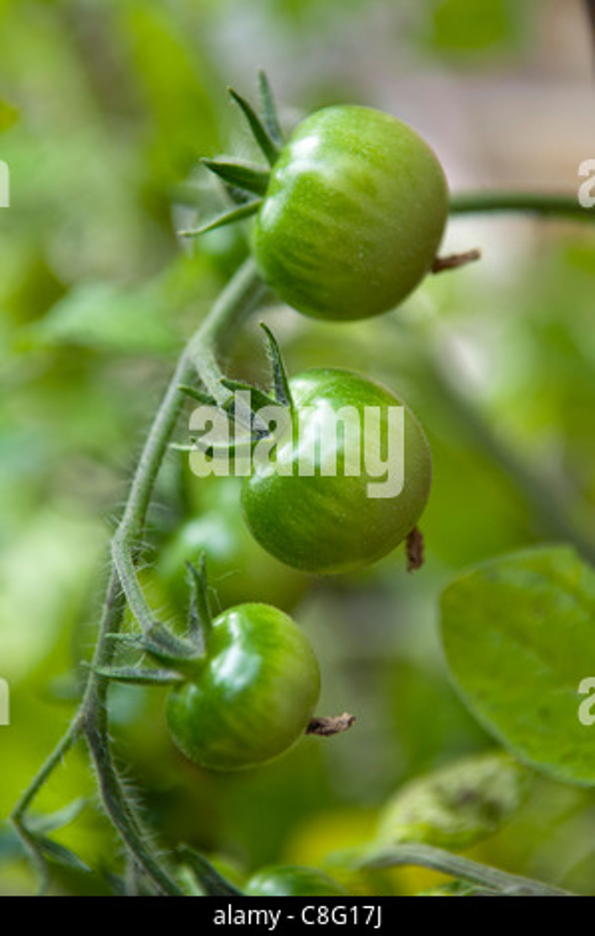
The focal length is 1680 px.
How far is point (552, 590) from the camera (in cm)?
26.4
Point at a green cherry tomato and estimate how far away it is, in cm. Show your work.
Pixel: (351, 214)
Opposite edges: (315, 315), (387, 114)
Span in the image = sqrt((387 - 315)^2 + (315 - 114)^2) = 214 px
Physical span ≈ 3.0 cm
Distance = focal length * physical span / span in the image = 1680 * 3.0 / 214 = 23.6 cm
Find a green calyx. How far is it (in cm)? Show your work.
Pixel: (241, 170)
Opposite edges: (223, 226), (267, 78)
Span in the image = sqrt((267 - 223)^2 + (226 - 78)^2) = 154 px
Physical span ≈ 2.2 cm
Distance = focal length * physical span / span in the image = 1680 * 2.2 / 154 = 24.0 cm
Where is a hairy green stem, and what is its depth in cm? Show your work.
Pixel: (132, 590)
Opposite edges: (42, 871), (251, 261)
Span in the image = sqrt((251 - 42)^2 + (871 - 261)^2) = 645 px
Physical span ≈ 8.7 cm
Distance = focal length * physical span / span in the image = 1680 * 8.7 / 645 = 22.7 cm
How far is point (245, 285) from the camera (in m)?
0.255
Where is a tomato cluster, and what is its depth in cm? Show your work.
Pixel: (325, 437)
Opposite edges: (253, 891), (367, 108)
Span in the image = sqrt((367 - 253)^2 + (891 - 108)^2) = 791 px
Physical span ≈ 10.4 cm
Distance = focal length * physical span / span in the image = 1680 * 10.4 / 791 = 22.1 cm
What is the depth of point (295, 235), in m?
0.232
